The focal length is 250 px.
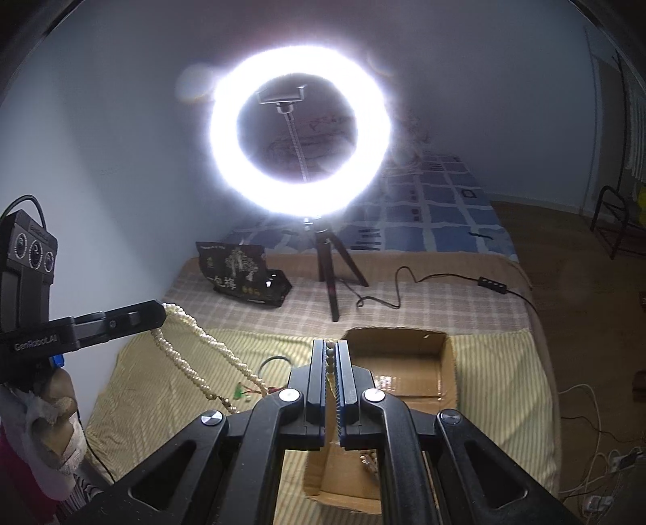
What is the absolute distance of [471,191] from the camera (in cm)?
85.2

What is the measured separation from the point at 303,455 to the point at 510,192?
1.869m

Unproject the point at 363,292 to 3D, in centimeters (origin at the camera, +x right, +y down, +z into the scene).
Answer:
(8.4, 2.4, 53.2)

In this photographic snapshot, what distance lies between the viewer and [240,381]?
0.416 metres

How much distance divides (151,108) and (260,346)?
2.595 feet

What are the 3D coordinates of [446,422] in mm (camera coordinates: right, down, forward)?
(38, 45, 63)

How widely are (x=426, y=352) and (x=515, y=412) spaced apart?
0.192 meters

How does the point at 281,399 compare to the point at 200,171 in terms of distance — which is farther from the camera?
the point at 200,171

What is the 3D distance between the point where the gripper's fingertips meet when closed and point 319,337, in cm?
34.4

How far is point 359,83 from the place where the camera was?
0.775 ft

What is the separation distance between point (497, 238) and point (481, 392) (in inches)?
19.38

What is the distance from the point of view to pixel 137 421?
0.356 m

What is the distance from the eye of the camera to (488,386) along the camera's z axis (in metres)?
0.305

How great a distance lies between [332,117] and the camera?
3.053 feet

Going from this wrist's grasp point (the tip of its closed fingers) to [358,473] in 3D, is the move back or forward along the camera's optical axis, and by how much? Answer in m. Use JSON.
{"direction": "forward", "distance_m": 0.132}

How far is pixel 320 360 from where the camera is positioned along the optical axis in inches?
4.11

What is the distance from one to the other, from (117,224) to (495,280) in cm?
96.6

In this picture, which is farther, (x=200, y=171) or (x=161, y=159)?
(x=200, y=171)

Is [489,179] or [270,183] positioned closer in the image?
[270,183]

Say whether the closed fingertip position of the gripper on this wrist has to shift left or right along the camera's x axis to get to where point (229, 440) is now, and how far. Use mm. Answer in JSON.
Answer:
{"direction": "left", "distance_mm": 31}

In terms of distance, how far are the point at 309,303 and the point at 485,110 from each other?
1.546 metres

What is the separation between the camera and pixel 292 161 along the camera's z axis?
1091 mm

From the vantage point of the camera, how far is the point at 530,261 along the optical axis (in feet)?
3.032

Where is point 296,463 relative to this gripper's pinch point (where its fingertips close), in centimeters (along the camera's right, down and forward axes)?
(-4.4, 23.0, 16.3)

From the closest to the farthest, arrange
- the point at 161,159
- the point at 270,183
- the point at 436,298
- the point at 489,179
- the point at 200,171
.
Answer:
the point at 270,183
the point at 436,298
the point at 161,159
the point at 200,171
the point at 489,179

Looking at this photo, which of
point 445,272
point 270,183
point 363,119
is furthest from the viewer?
point 445,272

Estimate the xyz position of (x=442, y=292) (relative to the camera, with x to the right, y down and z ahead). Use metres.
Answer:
(0.245, 0.025, 0.478)
